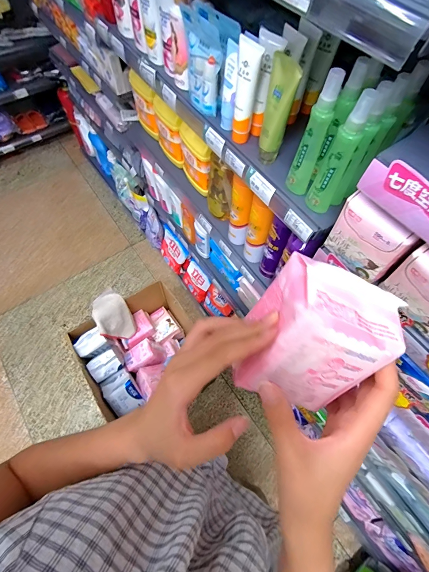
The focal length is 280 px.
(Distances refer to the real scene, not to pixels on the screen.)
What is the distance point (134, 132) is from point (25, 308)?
1125 millimetres

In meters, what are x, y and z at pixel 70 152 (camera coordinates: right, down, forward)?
(-1.003, -0.929, 1.989)

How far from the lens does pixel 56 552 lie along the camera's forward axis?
0.606 ft

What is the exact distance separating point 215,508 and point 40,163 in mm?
2292

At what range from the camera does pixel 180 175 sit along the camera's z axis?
3.296 ft

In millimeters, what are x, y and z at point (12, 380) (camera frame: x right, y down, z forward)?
(-986, 462, 1390)

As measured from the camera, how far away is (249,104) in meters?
0.492

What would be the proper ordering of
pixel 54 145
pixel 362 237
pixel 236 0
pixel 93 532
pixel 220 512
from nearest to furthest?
pixel 93 532
pixel 220 512
pixel 362 237
pixel 236 0
pixel 54 145

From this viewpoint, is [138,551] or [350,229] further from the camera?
[350,229]

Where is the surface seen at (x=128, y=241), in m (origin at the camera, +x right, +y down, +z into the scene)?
(-0.548, -0.280, 1.813)

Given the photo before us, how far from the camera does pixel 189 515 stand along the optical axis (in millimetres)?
253

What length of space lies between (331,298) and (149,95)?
939 millimetres

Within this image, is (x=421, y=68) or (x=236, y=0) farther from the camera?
(x=236, y=0)

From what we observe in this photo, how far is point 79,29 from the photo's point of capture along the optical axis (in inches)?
37.17

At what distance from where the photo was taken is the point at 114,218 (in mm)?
1861

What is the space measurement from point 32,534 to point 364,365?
255mm

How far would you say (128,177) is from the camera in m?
1.494

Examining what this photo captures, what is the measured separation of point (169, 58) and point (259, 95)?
0.861ft

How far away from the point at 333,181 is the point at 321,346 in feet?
1.099

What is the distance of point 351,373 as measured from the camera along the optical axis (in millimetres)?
211

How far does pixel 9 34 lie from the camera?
1.410 m

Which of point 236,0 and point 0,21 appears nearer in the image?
point 236,0

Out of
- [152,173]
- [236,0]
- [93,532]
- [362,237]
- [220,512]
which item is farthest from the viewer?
[152,173]
